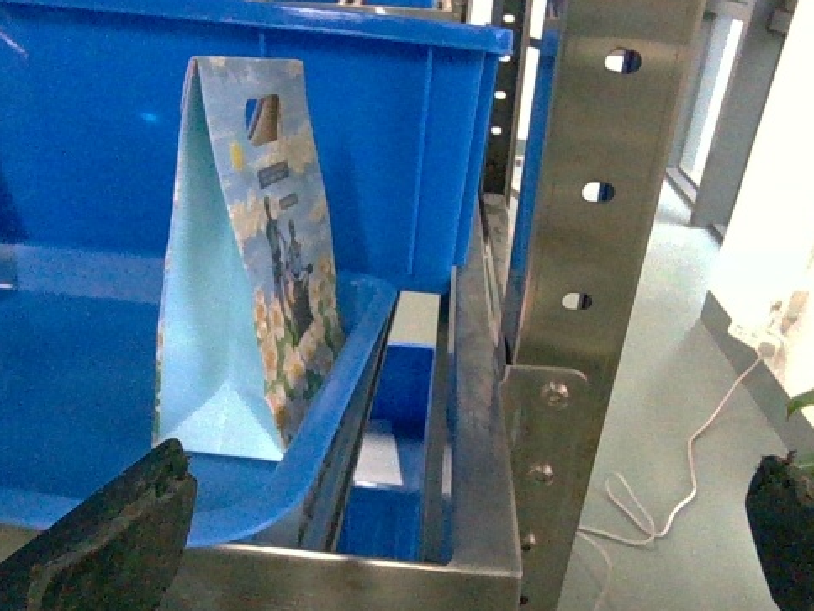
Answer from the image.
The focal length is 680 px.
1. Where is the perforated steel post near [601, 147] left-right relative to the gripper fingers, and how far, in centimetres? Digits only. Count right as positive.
6.0
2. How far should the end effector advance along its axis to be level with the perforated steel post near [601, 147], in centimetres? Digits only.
17.9
